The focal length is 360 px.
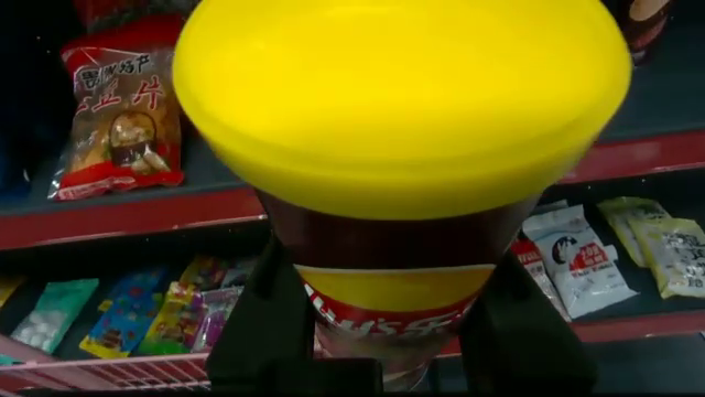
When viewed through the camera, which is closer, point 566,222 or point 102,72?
point 102,72

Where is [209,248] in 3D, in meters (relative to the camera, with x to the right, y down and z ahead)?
(-0.370, 0.110, 0.929)

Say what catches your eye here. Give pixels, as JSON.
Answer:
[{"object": "yellow-lidded maroon chip can", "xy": [384, 243]}]

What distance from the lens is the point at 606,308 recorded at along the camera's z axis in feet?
2.227

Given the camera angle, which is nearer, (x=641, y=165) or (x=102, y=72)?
(x=641, y=165)

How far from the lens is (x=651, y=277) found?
2.337 feet

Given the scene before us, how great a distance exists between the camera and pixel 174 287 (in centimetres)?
84.6

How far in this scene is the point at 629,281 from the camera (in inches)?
28.02

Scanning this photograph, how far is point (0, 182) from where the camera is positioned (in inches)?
19.31

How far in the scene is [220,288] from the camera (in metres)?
0.823

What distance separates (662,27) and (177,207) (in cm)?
67.7

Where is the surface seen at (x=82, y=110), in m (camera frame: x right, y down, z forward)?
(-0.387, -0.137, 0.507)

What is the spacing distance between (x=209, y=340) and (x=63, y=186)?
402 millimetres

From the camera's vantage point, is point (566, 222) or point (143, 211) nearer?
point (143, 211)

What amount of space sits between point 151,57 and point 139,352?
608 millimetres

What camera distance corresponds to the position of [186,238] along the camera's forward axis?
3.007 feet

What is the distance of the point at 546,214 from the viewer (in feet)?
2.585

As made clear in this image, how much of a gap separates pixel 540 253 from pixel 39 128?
95.2 centimetres
